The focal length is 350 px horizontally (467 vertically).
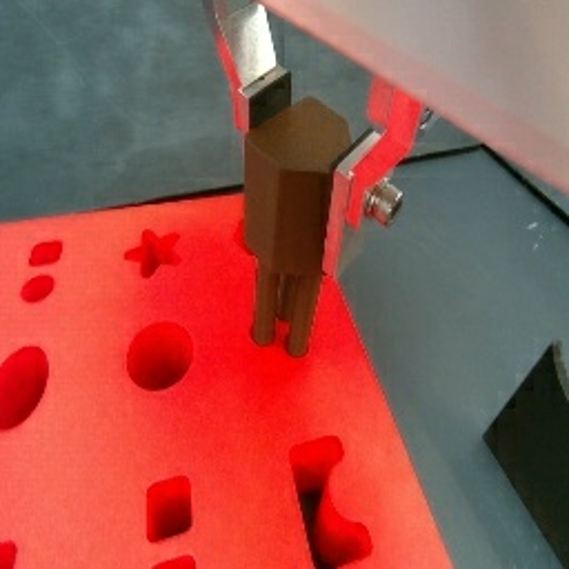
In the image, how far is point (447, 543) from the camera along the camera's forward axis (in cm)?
19.2

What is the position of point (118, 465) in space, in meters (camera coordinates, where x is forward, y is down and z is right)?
(0.153, 0.060, -0.071)

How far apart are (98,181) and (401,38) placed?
315mm

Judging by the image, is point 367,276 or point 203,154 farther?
point 203,154

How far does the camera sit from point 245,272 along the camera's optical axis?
226 millimetres

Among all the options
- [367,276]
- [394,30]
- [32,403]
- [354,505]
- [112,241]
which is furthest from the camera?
[367,276]

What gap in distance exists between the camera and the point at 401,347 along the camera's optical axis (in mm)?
266

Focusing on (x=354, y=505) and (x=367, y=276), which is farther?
(x=367, y=276)

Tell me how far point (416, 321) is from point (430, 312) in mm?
16

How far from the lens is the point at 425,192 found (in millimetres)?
391

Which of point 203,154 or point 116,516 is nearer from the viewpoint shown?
point 116,516

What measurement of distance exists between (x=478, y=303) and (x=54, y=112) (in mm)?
393

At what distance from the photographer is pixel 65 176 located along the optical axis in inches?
12.22

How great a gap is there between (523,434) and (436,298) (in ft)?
0.37

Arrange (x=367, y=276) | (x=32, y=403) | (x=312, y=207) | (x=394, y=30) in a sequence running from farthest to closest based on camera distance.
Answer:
1. (x=367, y=276)
2. (x=32, y=403)
3. (x=312, y=207)
4. (x=394, y=30)

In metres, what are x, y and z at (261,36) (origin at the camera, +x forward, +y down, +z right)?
(0.128, -0.070, -0.006)

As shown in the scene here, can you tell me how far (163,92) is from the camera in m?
0.33

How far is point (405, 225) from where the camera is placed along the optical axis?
13.93 inches

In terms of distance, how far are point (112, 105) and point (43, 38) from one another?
6.6 centimetres

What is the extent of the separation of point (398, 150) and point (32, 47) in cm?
34.2

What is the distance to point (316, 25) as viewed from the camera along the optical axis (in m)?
0.08

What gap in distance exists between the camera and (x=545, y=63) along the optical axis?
58 mm

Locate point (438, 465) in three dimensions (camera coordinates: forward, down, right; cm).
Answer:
(21.6, 8.4, 10.1)
